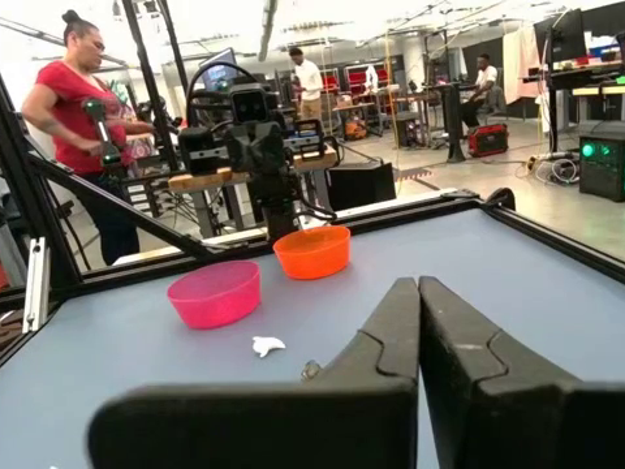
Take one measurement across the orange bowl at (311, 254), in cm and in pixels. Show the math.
True span ≈ 9.9 cm
Opposite edges: (280, 260), (349, 246)
Span in the image = sqrt((349 - 280)^2 + (260 - 246)^2) = 70 px
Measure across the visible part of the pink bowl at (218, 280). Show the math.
True span ≈ 10.0 cm
Opposite edges: (176, 308), (259, 281)
Span in the image = sqrt((259 - 176)^2 + (308 - 281)^2) = 87 px
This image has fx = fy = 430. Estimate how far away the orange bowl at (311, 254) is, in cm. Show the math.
Distance = focal length * true span / span in the image = 430 * 9.9 / 70 = 60.8 cm
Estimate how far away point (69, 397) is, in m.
0.413
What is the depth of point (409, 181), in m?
4.467
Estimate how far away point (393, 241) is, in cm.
68.4
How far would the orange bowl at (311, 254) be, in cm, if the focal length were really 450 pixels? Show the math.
Distance = focal length * true span / span in the image = 450 * 9.9 / 70 = 63.6 cm
